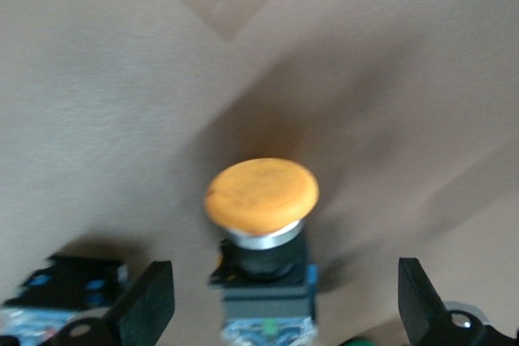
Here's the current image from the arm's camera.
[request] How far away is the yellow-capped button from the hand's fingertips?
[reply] 5.3 cm
